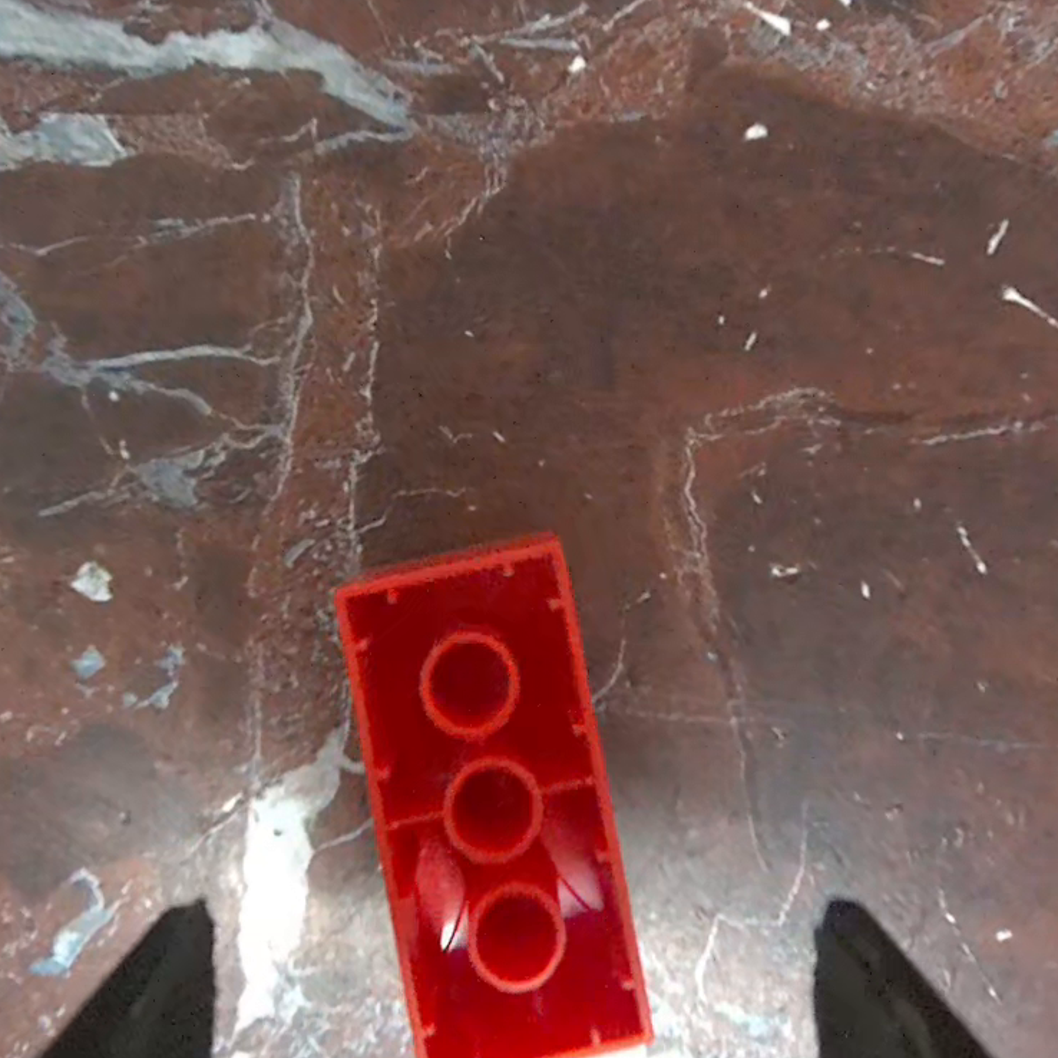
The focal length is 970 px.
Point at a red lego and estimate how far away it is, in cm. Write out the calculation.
Location: (462, 635)
Opposite edges: (375, 835), (608, 793)
Span in the image = sqrt((608 - 375)^2 + (835 - 793)^2) = 237 px
Real span ≈ 3.2 cm
Depth = focal length * real span / span in the image = 970 * 3.2 / 237 = 13.1 cm
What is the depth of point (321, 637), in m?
0.15
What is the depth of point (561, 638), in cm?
13.3
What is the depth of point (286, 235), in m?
0.15
